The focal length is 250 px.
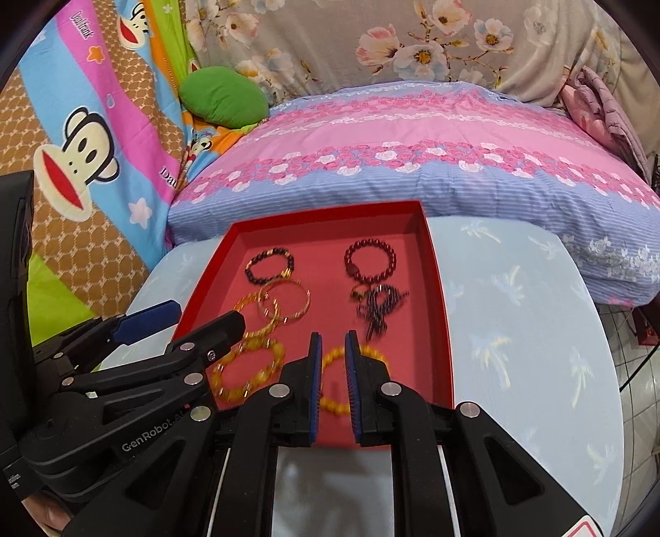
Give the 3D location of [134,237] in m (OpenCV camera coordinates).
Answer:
(-0.363, -0.074, 0.365)

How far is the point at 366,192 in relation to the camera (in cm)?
34.7

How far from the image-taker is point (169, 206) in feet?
1.513

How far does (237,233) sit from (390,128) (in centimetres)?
40.6

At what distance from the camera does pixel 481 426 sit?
2.20 inches

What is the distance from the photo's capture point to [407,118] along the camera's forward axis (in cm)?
52.7

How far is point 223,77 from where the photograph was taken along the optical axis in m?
0.631

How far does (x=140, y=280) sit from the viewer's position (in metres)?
0.382

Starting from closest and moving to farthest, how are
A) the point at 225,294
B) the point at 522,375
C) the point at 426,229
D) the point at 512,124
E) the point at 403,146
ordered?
the point at 522,375
the point at 426,229
the point at 225,294
the point at 403,146
the point at 512,124

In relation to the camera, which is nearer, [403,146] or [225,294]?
[225,294]

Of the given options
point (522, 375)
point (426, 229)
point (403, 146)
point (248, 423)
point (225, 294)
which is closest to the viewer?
point (248, 423)

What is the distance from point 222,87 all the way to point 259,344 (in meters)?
0.862

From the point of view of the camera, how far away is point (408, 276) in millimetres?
259

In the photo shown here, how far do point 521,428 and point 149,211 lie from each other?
0.634 meters

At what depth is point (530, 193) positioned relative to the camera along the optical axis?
0.903 feet

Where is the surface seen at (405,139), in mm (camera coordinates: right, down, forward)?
(146, -272, 433)

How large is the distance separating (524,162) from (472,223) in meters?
0.207

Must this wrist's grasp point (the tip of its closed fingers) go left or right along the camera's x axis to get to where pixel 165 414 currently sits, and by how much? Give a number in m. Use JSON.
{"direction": "left", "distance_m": 0.055}

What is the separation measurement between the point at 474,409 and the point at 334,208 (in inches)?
10.16

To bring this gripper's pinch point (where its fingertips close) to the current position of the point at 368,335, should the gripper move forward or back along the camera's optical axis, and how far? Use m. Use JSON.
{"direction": "forward", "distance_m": 0.094}

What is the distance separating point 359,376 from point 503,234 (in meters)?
0.288

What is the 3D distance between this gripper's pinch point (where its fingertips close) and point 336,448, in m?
0.101

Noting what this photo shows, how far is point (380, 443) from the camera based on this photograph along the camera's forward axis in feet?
0.216

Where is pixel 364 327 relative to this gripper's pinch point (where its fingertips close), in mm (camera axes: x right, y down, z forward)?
(29, 9, 104)

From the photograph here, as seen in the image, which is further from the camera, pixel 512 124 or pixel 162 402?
pixel 512 124

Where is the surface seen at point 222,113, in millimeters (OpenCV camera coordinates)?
(-358, -541, 659)
